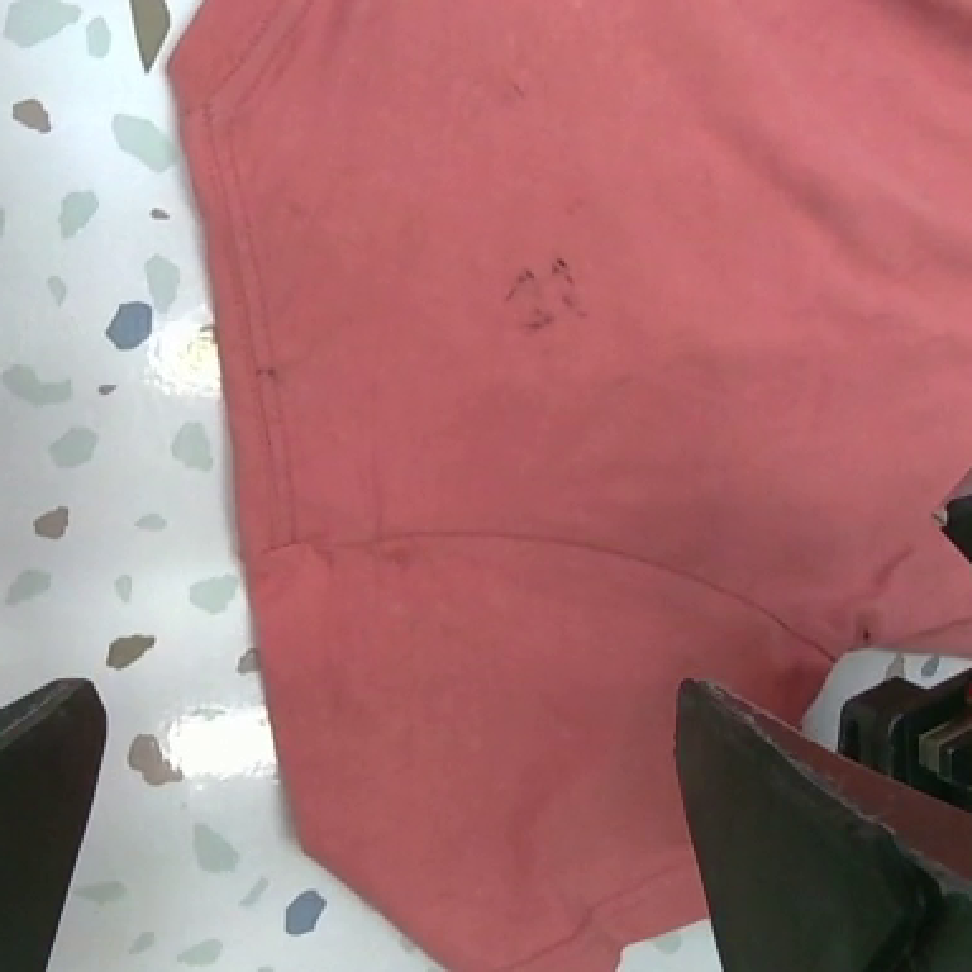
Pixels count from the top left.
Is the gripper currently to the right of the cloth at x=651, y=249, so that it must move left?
no
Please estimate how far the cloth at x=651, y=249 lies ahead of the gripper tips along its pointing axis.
Estimated 9.0in.
